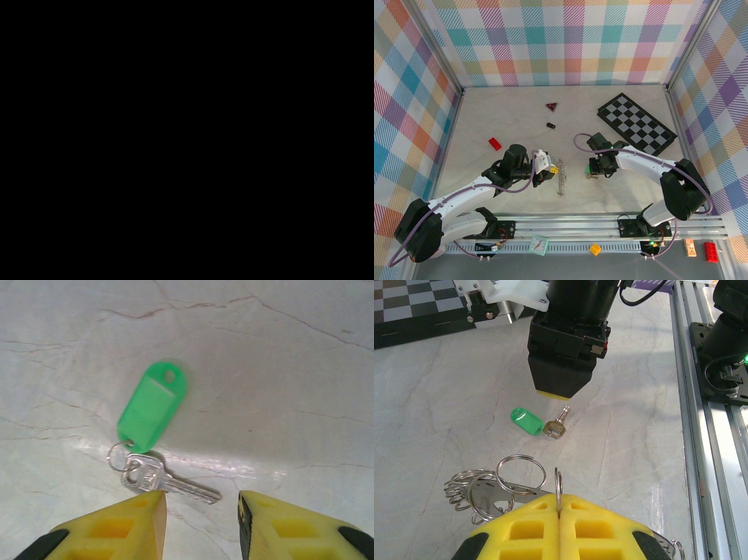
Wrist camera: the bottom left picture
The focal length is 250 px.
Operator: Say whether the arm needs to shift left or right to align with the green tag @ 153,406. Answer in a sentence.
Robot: Relative to my fingers, the green tag @ 153,406 is on my left.
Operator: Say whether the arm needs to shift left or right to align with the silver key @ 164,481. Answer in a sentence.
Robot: Relative to my fingers, the silver key @ 164,481 is on my left.
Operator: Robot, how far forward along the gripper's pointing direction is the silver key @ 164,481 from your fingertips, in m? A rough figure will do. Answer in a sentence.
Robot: In the gripper's forward direction, the gap from the tips to the silver key @ 164,481 measures 0.03m.
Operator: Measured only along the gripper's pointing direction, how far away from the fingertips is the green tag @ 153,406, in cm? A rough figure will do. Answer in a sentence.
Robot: The approach-axis offset between the TCP and the green tag @ 153,406 is 4cm.
